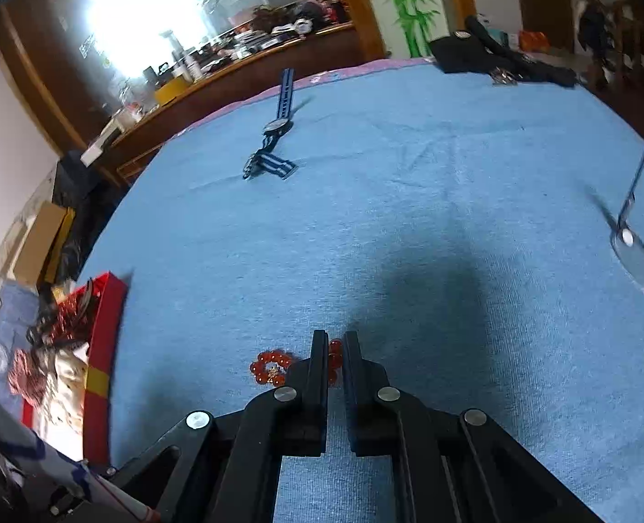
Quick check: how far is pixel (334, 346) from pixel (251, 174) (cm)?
23.4 centimeters
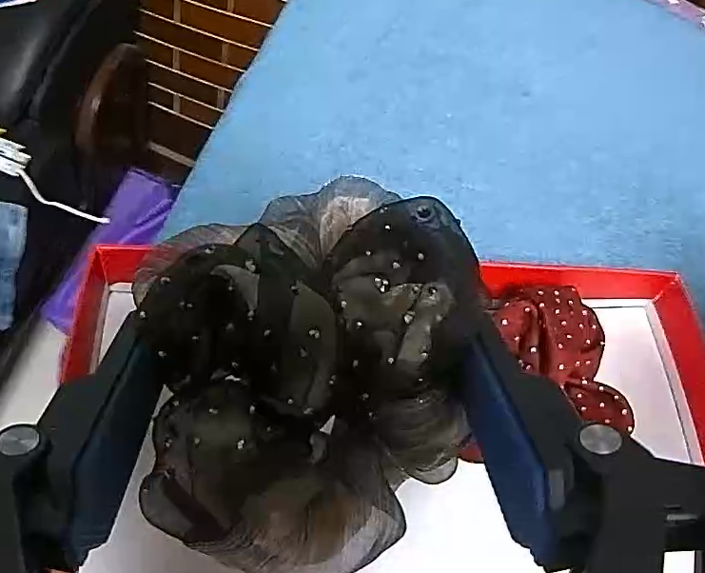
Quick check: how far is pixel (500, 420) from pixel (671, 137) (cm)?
38.3 centimeters
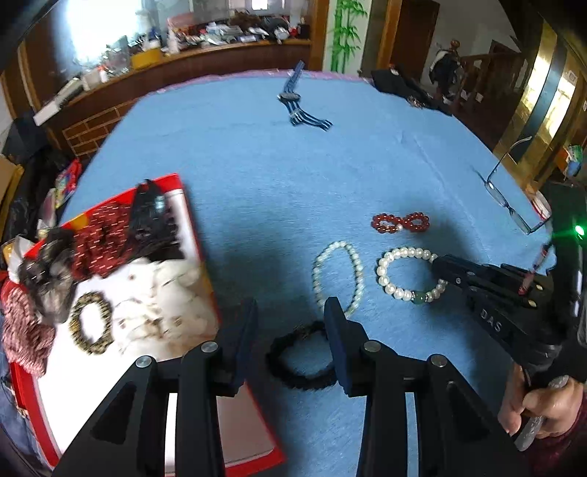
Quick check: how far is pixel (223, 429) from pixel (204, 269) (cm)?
12.3 centimeters
